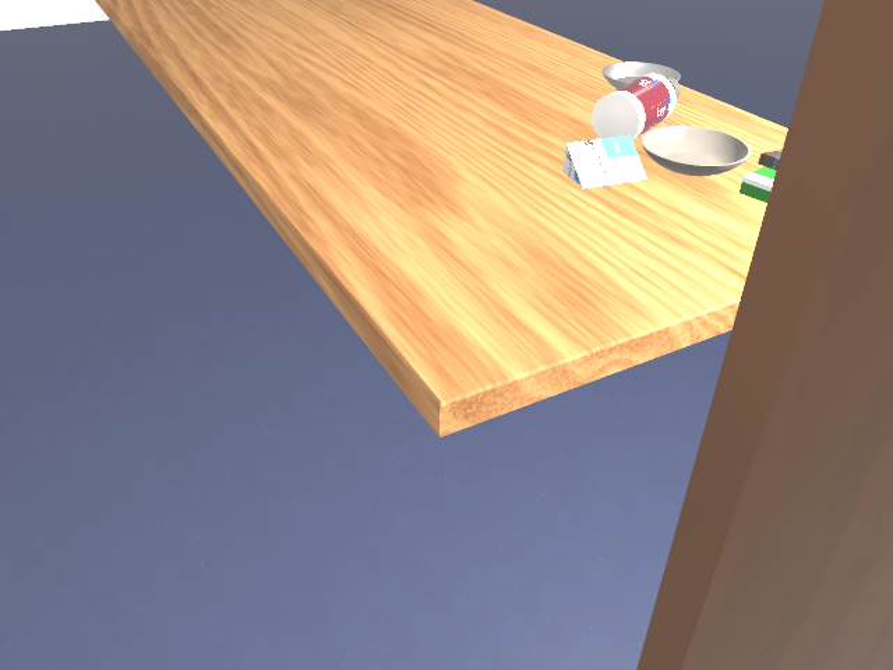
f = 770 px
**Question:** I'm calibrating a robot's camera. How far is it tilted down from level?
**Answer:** 35°

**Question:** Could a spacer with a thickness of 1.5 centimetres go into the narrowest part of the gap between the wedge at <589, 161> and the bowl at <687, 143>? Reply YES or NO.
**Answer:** NO

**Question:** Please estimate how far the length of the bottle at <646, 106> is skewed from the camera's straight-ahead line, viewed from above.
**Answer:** 37°

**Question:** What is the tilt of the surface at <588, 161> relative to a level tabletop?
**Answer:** 36°

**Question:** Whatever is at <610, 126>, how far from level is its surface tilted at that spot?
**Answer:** 90°

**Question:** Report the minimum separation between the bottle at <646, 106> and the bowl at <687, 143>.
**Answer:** 0.8 centimetres

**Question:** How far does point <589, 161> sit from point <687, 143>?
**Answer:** 13.5 centimetres

